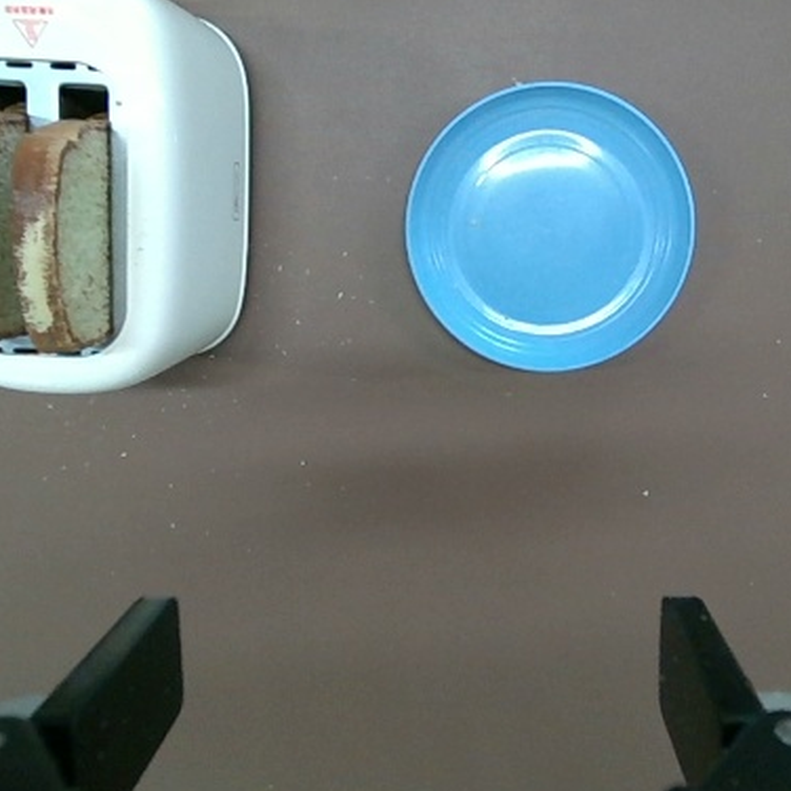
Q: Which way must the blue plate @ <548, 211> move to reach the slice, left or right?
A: left
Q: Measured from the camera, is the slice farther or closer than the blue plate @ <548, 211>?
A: closer
